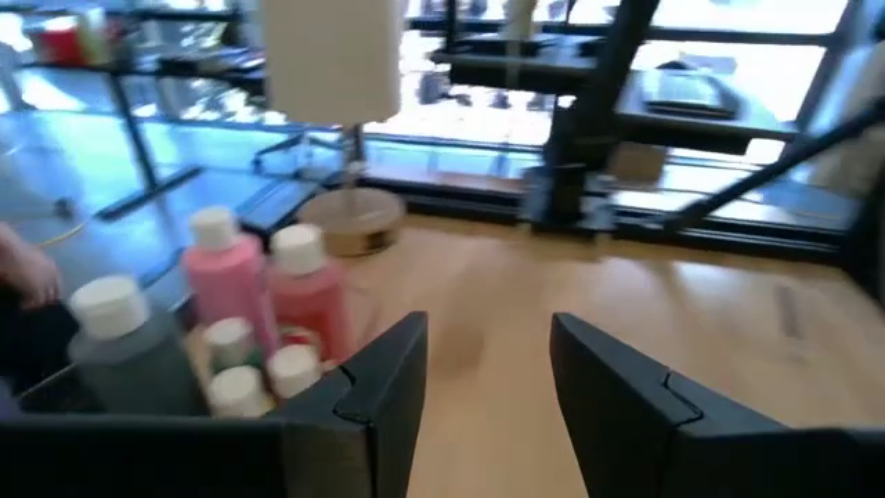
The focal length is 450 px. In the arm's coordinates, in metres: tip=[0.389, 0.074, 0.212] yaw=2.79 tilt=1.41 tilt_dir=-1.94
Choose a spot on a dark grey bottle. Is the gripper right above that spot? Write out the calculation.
Dark grey bottle: at (127, 354)
Spot straight below the gripper: below the image
Gap right in the image ≈ -0.168 m
Gap up in the image ≈ 0.087 m
Image right, in the arm's axes = (cos(yaw), sin(yaw)) = (cos(2.79), sin(2.79)) = (-0.939, 0.344)
Image up, in the arm's axes = (-sin(yaw), cos(yaw)) = (-0.344, -0.939)
Move = gap right × image right + gap up × image up = -0.168 × (-0.939, 0.344) + 0.087 × (-0.344, -0.939) = (0.128, -0.139) m
Target = tip + move = (0.389, 0.074) + (0.128, -0.139) = (0.517, -0.065) m
Length of the move = √(0.128² + (-0.139)²) = 0.189 m
Lined up (within 0.02 m)? 0.189 ≥ 0.02, so no
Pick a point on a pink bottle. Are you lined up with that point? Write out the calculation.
Pink bottle: at (306, 274)
Spot straight below the gripper: below the image
Gap right in the image ≈ -0.094 m
Gap up in the image ≈ 0.154 m
Image right, in the arm's axes = (cos(yaw), sin(yaw)) = (cos(2.79), sin(2.79)) = (-0.939, 0.344)
Image up, in the arm's axes = (-sin(yaw), cos(yaw)) = (-0.344, -0.939)
Move = gap right × image right + gap up × image up = -0.094 × (-0.939, 0.344) + 0.154 × (-0.344, -0.939) = (0.035, -0.177) m
Target = tip + move = (0.389, 0.074) + (0.035, -0.177) = (0.424, -0.103) m
Length of the move = √(0.035² + (-0.177)²) = 0.180 m
Lined up (within 0.02 m)? 0.180 ≥ 0.02, so no
